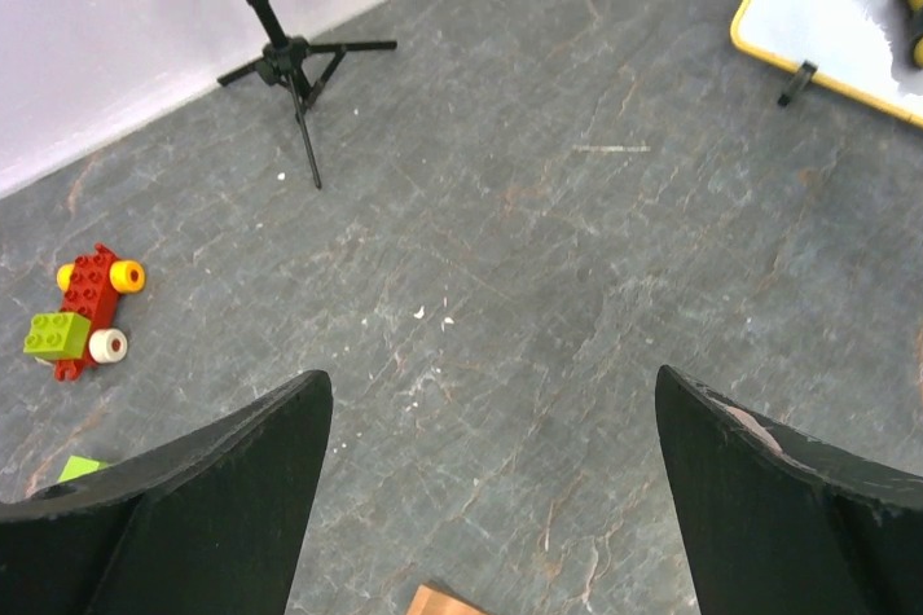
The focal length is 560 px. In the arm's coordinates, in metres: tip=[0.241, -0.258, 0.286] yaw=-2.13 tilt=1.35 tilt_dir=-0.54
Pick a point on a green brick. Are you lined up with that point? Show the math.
Green brick: at (56, 337)
Going straight down, the gripper lands at: (525, 511)
Error right in the picture ≈ -0.347 m
Error up in the picture ≈ 0.123 m
Picture right, in the arm's axes = (cos(yaw), sin(yaw)) = (cos(-2.13), sin(-2.13)) = (-0.531, -0.848)
Picture up, in the arm's axes = (-sin(yaw), cos(yaw)) = (0.848, -0.531)
Move = error right × picture right + error up × picture up = -0.347 × (-0.531, -0.848) + 0.123 × (0.848, -0.531) = (0.289, 0.229) m
New position = tip + move = (0.241, -0.258) + (0.289, 0.229) = (0.530, -0.029) m
Length of the move = √(0.289² + 0.229²) = 0.369 m
Lined up (within 0.02 m)? 0.369 ≥ 0.02, so no
